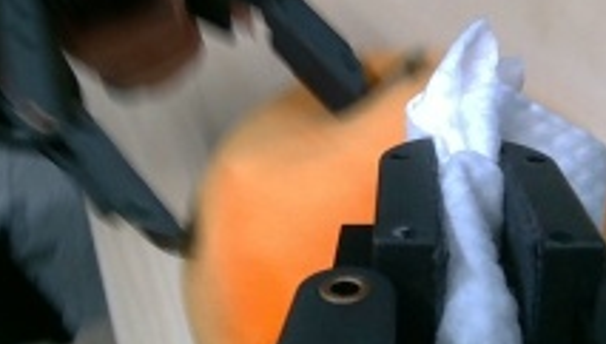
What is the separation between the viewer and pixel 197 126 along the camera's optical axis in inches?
13.52

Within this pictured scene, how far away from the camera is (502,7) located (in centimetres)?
30.5

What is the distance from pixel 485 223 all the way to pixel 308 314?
1.33 inches

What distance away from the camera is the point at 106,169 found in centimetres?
15.4

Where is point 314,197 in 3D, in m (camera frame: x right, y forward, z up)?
(0.003, 0.126, -0.005)

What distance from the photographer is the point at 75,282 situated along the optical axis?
4.417ft

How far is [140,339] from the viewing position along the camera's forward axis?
10.60 inches

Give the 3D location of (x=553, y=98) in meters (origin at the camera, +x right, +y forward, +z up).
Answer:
(0.109, 0.256, 0.032)

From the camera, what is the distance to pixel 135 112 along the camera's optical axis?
37.5cm

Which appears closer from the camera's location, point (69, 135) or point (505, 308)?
point (505, 308)

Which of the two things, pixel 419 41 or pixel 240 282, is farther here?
pixel 419 41

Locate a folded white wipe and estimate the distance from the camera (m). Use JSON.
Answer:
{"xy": [482, 217], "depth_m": 0.088}

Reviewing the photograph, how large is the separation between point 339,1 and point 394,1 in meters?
0.036

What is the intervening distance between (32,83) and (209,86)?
20.0 centimetres

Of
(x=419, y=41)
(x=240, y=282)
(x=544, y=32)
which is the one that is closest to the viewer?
(x=240, y=282)

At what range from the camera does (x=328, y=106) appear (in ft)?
0.550

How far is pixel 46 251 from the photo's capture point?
1448 mm

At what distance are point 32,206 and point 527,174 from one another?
1.626 m
